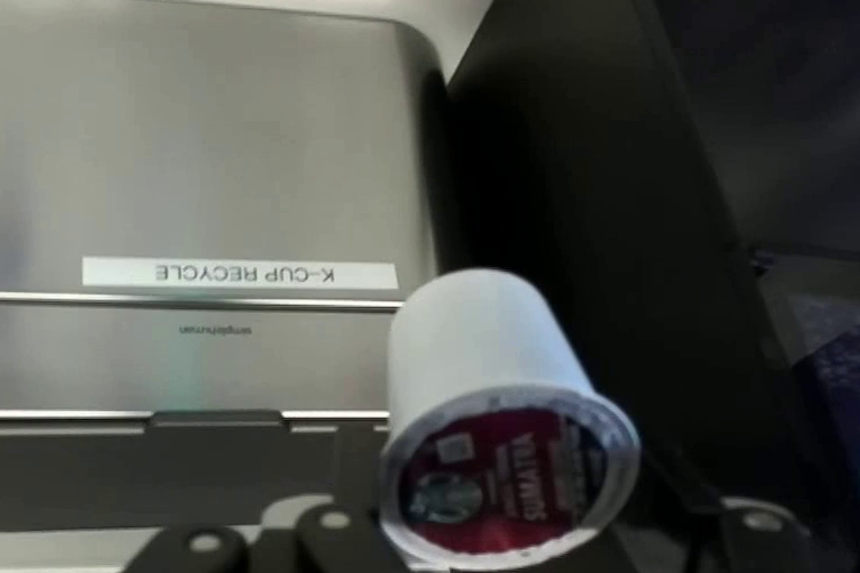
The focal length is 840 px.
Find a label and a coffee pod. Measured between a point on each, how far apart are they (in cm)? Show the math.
Label: pixel (238, 274), depth ~ 31.8 cm
Coffee pod: pixel (506, 419), depth ~ 14.9 cm
Gap in the image plane ~ 8.4 cm
Depth gap = 31.8 - 14.9 = 16.9 cm
Distance = sqrt(gap in the image plane**2 + depth gap**2) = sqrt(8.4**2 + 16.9**2) = 18.9 cm
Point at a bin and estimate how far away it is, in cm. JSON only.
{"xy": [187, 146], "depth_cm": 34.2}
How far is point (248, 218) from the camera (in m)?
0.331
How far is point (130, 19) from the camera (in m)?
0.371
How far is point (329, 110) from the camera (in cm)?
36.8
